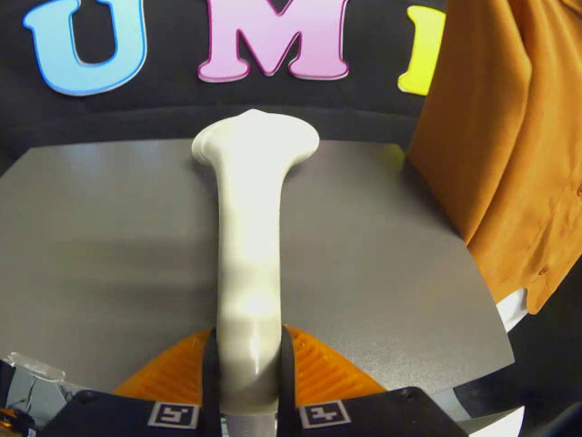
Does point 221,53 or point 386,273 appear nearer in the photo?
point 386,273

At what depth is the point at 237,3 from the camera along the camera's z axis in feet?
1.477

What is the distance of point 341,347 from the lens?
0.163 metres

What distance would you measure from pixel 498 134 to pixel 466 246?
0.118 metres

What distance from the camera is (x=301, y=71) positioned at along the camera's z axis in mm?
600

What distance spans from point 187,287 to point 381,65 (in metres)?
0.711

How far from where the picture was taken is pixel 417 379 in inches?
5.72

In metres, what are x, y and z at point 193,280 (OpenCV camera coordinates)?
(-0.064, 0.049, 0.188)

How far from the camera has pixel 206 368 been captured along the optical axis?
0.327 ft

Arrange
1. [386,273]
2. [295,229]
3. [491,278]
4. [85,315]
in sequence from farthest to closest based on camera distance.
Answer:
1. [491,278]
2. [295,229]
3. [386,273]
4. [85,315]

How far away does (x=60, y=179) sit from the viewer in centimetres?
25.2

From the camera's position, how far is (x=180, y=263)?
19.8 centimetres

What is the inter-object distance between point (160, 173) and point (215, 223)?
99mm

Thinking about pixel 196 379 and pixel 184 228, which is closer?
pixel 196 379

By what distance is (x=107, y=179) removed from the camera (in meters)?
0.258

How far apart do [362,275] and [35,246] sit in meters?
0.267

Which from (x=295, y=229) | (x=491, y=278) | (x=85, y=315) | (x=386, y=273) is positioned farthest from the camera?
(x=491, y=278)

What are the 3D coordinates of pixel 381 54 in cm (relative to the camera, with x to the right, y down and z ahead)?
(23.6, -44.7, 59.5)

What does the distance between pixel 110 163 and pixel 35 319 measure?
21.0 cm

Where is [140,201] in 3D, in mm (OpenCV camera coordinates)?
(-132, -16, 239)

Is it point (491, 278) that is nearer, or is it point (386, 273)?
point (386, 273)

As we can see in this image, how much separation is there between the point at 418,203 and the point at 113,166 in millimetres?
318

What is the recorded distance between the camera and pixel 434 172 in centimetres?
27.4
